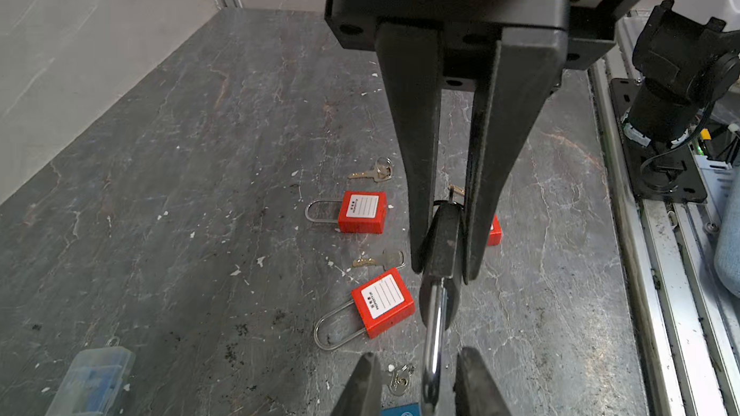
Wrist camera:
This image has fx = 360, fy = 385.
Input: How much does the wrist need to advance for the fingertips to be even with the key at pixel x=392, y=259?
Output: 221 mm
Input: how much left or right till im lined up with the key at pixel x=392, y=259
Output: left 22 mm
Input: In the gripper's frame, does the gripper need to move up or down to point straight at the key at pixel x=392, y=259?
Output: down
